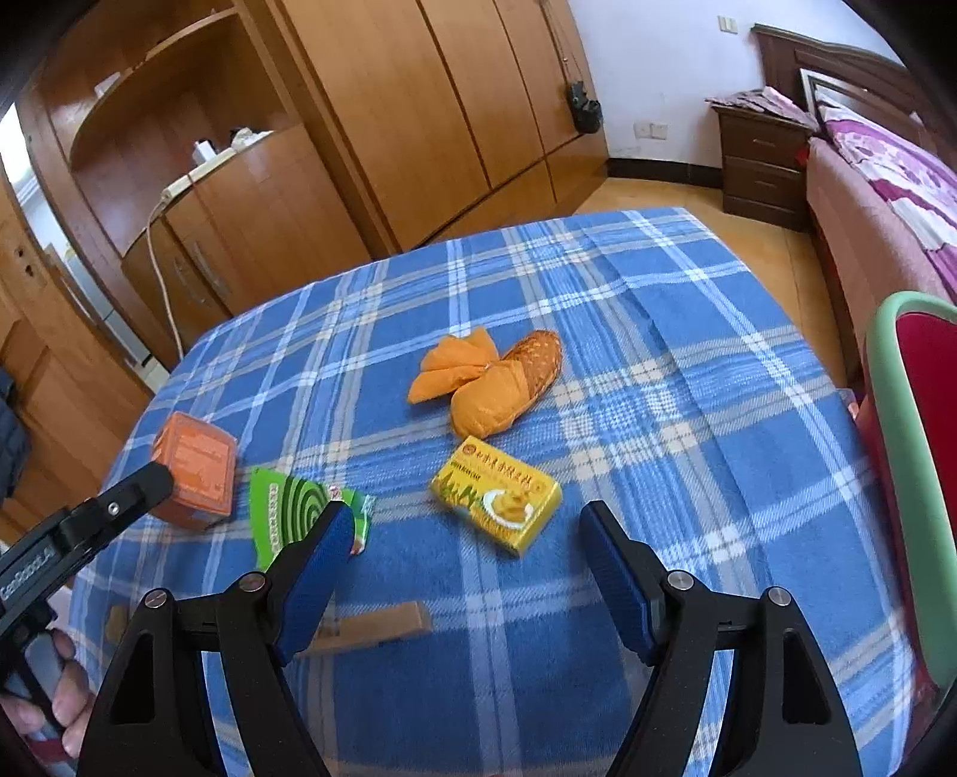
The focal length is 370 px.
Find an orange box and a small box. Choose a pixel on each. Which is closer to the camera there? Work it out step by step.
Orange box: pixel (197, 452), depth ≈ 15.4 cm
Small box: pixel (493, 489), depth ≈ 12.3 cm
Comparison: 12.3 < 15.4
Answer: small box
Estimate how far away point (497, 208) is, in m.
1.005
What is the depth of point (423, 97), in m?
0.649
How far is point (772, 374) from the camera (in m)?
0.128
